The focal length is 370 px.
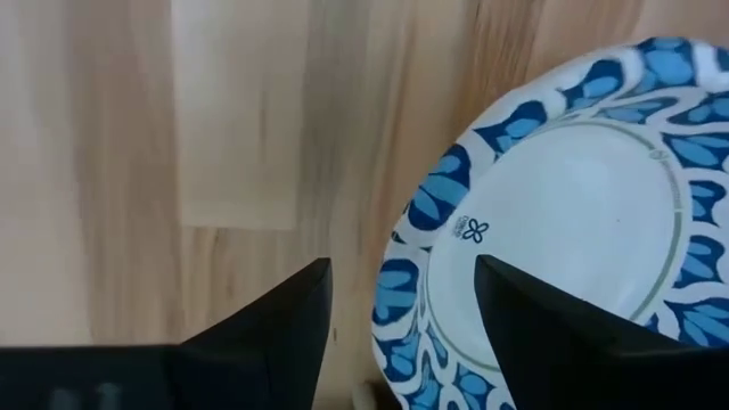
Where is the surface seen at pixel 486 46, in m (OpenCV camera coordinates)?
(0.046, -0.063, 0.141)

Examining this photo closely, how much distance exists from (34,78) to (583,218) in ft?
0.717

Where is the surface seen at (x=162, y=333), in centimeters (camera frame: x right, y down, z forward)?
(-8.7, 5.3, 15.6)

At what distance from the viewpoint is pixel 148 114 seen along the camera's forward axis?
12.7 centimetres

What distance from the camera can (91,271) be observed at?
0.142 meters

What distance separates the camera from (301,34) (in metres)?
0.128

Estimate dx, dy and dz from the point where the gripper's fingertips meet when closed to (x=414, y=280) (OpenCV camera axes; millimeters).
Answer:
(4, 3, 5)

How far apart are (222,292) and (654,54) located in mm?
174

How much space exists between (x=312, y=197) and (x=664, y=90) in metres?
0.128

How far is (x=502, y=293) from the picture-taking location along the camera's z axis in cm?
8.7

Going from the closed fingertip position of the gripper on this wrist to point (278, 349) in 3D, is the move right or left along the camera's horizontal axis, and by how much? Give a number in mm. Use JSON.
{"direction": "left", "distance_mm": 25}

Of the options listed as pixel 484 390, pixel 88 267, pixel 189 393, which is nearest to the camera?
pixel 189 393

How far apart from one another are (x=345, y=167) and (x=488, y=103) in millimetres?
63

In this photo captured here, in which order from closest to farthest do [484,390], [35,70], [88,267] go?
1. [35,70]
2. [88,267]
3. [484,390]

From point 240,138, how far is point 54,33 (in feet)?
0.207

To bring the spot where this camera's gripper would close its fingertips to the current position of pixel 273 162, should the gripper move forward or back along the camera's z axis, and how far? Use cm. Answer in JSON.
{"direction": "forward", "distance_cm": 3.1}

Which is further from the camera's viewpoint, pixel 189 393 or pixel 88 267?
pixel 88 267

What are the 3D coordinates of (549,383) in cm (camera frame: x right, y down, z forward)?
(3.5, 3.3, 7.0)

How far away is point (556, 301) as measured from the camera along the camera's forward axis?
0.243ft

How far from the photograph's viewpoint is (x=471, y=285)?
0.551 ft

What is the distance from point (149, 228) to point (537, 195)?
0.160m

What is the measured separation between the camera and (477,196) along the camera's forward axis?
0.511ft

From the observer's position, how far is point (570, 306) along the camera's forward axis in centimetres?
7.2

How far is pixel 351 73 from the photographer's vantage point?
0.135 meters

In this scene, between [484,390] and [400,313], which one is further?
[484,390]

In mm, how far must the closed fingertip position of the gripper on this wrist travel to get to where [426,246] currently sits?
11

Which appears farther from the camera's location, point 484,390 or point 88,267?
point 484,390
